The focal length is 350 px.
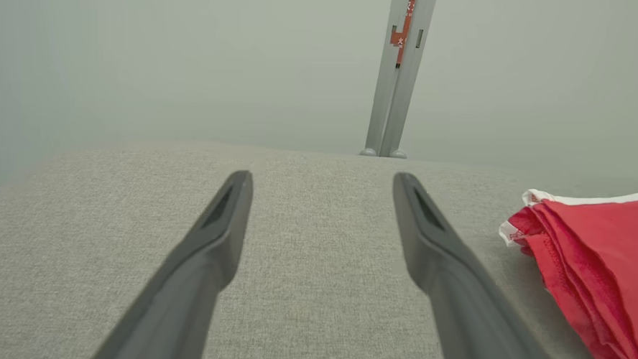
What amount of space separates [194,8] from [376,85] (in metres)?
0.380

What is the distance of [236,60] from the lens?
0.679 metres

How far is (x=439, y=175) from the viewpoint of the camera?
437 mm

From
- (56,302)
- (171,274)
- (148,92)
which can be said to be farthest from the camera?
(148,92)

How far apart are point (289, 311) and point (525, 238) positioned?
18.0cm

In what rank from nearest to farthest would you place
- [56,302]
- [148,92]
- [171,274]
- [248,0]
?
1. [171,274]
2. [56,302]
3. [248,0]
4. [148,92]

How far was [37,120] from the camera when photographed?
720 millimetres

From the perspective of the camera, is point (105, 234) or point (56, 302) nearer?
point (56, 302)

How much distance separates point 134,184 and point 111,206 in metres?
0.040

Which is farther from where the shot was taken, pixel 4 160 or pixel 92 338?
pixel 4 160

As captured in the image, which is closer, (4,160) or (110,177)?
(110,177)

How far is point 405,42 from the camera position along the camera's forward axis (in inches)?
26.63

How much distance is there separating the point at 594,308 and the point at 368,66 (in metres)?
0.574

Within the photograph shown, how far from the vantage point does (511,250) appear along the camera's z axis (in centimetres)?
31.5

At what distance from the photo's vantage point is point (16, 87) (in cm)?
68.1

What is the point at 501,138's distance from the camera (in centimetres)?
78.9

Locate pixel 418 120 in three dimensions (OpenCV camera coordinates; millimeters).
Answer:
(218, -130, 762)

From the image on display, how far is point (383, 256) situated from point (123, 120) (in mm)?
668

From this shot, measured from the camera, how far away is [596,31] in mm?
673

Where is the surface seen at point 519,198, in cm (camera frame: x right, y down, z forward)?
(23.1, 2.1, 40.4)

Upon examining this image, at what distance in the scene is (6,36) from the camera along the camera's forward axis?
0.630m

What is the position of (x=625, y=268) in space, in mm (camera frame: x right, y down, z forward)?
(202, 59, 230)

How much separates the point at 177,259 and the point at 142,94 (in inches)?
29.01
